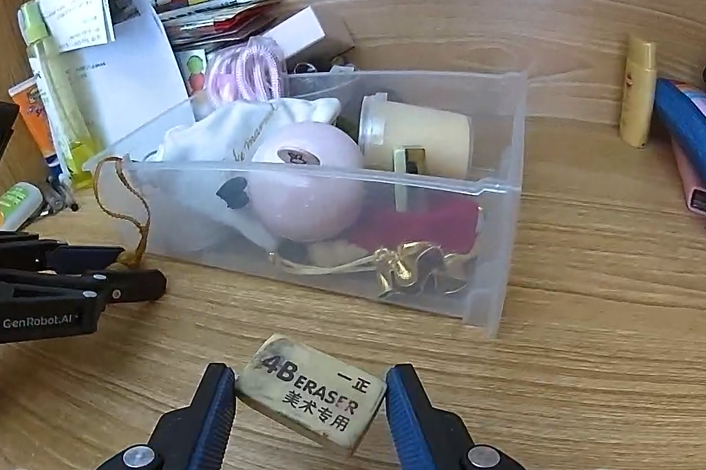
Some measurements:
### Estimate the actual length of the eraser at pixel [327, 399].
0.040 metres

